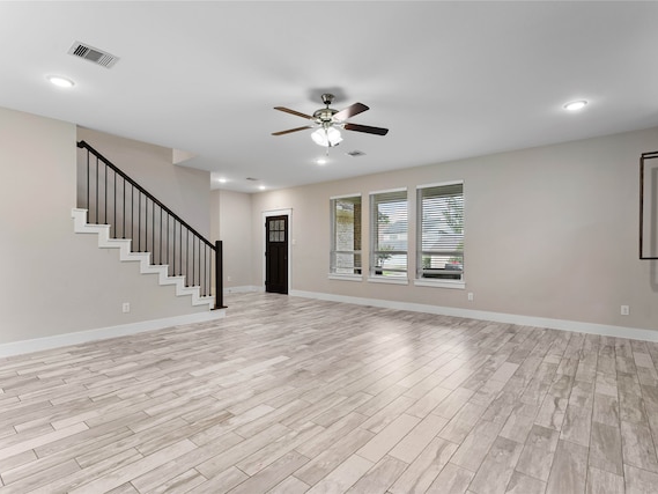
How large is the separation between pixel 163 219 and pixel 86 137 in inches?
62.3

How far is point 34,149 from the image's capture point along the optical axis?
4039mm

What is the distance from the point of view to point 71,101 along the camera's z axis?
3.64 m

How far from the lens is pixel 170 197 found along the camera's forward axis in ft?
19.4

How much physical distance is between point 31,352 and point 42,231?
4.62 ft

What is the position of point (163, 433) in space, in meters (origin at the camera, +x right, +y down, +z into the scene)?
(-1.07, 1.21, 2.17)

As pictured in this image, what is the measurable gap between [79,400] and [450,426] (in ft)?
9.33

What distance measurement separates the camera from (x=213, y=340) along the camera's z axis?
4.34m

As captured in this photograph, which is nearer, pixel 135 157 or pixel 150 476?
pixel 150 476

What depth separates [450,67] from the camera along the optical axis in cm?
283

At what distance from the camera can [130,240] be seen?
4792 mm

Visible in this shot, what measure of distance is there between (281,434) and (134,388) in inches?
61.3

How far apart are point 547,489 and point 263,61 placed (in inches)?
135

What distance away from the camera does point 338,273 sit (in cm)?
758

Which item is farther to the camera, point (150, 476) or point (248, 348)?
point (248, 348)

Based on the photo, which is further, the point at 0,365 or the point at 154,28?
the point at 0,365

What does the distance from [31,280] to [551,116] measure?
6.43 meters

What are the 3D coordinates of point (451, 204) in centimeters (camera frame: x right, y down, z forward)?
(226, -78, 596)

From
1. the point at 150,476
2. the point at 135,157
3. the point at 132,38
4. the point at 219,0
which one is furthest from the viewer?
the point at 135,157

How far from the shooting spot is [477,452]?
1.90m

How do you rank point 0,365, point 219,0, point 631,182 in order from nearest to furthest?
point 219,0, point 0,365, point 631,182

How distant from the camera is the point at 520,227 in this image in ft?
16.8

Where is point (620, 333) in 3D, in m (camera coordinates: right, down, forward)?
(3.94, 1.17, 4.30)
